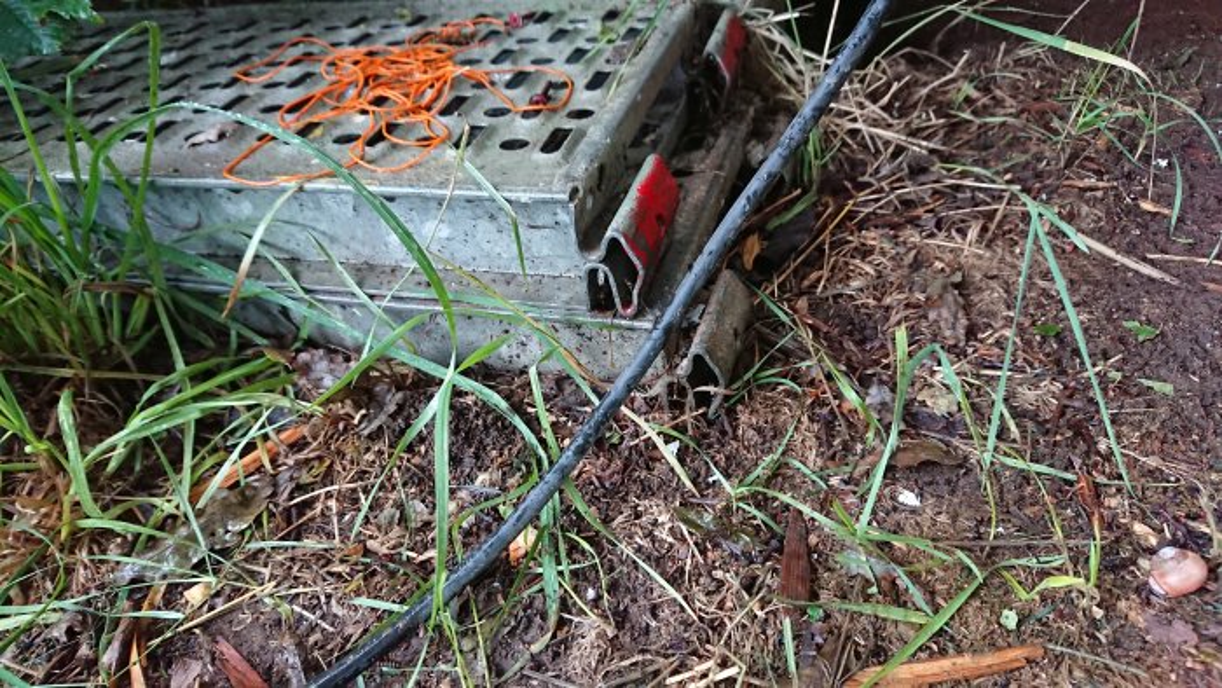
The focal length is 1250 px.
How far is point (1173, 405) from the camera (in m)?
0.856
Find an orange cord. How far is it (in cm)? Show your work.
Location: (386, 91)
Endpoints: (222, 172), (564, 74)
Span in pixels = sqrt((564 - 222)^2 + (172 - 74)^2) = 356 px
Physical span: about 30.5 cm
Depth = focal length * physical span / span in pixels = 1250 * 30.5 / 356 = 107.1 cm
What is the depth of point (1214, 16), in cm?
113.2
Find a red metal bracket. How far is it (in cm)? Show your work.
Location: (634, 241)
Endpoints: (606, 309), (665, 163)
Span in pixels = sqrt((665 - 606)^2 + (309 - 163)^2) = 157 px
Physical span: about 11.4 cm
Depth = focal length * physical span / span in pixels = 1250 * 11.4 / 157 = 90.8 cm
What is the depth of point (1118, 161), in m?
1.037
